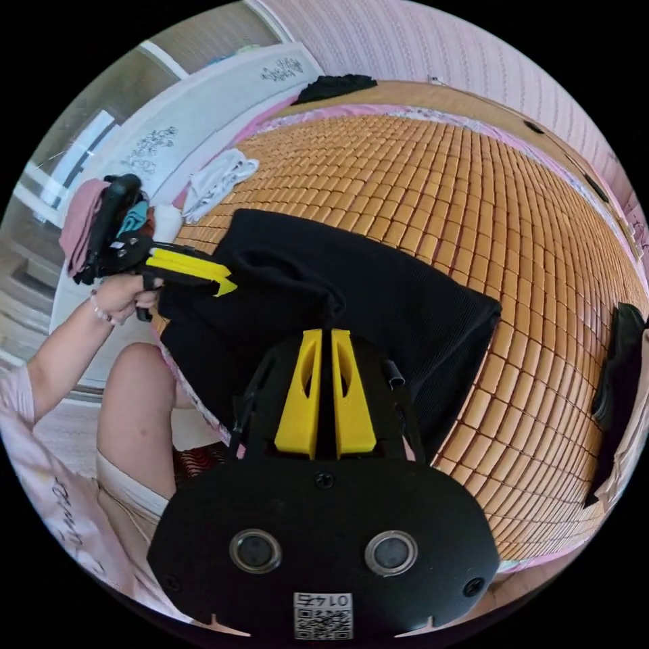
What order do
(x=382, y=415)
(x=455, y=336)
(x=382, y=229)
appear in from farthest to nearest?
(x=382, y=229)
(x=455, y=336)
(x=382, y=415)

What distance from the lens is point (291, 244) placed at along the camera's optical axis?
25.6 cm

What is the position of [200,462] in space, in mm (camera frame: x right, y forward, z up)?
(-347, 382, -361)

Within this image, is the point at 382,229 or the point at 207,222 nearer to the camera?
the point at 382,229

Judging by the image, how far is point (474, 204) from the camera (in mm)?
212

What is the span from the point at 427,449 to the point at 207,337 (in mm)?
341

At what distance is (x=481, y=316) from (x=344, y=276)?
0.162m

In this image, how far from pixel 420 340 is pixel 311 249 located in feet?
0.586

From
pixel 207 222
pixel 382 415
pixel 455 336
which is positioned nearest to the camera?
pixel 382 415

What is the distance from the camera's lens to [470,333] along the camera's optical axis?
17.2 cm

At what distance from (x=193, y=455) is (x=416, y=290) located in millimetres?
645

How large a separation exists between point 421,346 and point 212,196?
64.2 centimetres

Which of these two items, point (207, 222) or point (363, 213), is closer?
point (363, 213)

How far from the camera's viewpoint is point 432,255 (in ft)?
0.718

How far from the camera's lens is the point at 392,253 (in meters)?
0.205

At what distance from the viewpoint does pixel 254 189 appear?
380 millimetres

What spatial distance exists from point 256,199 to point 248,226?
137mm

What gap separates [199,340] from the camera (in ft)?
0.919

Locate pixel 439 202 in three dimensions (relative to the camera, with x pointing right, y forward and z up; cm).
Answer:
(18.4, 23.2, 20.8)

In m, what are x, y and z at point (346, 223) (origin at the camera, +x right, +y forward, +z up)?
(0.032, 0.269, 0.169)

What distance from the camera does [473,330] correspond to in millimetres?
171

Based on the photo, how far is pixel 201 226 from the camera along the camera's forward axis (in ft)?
1.378

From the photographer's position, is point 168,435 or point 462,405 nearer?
point 462,405
